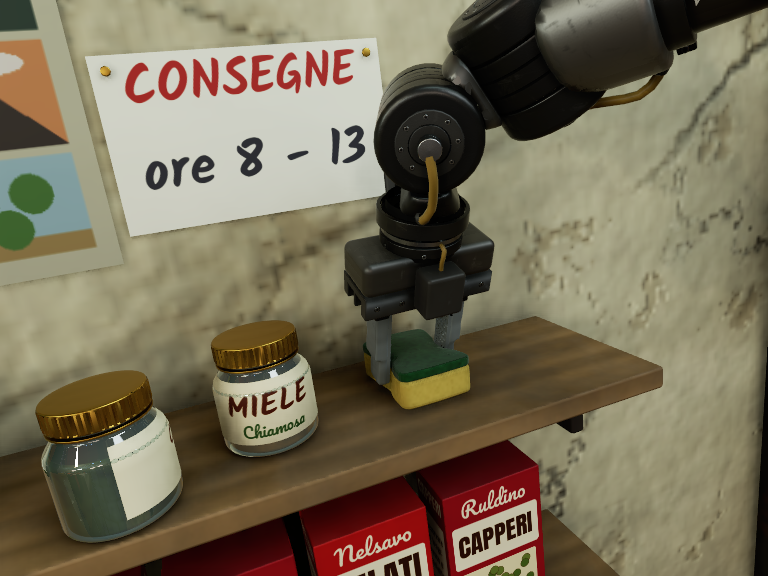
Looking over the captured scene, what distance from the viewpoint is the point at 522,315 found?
610 mm

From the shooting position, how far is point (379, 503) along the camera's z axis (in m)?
0.466

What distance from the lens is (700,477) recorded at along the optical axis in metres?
0.778

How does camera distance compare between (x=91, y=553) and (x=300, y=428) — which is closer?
(x=91, y=553)

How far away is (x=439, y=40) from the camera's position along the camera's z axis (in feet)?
1.682

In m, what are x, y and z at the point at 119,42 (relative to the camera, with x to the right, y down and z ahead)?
(-0.209, -0.194, 0.422)

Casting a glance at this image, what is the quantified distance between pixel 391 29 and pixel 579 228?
30.2cm

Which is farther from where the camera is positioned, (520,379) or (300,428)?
(520,379)

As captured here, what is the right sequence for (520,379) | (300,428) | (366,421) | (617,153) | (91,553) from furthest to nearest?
(617,153), (520,379), (366,421), (300,428), (91,553)

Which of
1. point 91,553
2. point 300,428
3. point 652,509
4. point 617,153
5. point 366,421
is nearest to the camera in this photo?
point 91,553

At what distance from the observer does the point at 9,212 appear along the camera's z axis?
41.7 cm

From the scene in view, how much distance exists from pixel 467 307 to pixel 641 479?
0.389m

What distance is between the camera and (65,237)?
43.4 centimetres

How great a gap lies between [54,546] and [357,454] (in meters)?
0.194

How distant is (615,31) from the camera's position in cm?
27.4

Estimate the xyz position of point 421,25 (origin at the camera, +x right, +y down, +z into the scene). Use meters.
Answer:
(0.035, -0.248, 0.504)

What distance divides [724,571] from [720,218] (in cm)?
57.0

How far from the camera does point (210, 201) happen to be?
1.532ft

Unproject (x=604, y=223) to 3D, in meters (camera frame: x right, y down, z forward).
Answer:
(0.258, -0.076, 0.625)

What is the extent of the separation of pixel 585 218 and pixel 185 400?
0.471m

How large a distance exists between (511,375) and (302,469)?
203mm

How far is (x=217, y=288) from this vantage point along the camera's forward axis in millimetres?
486
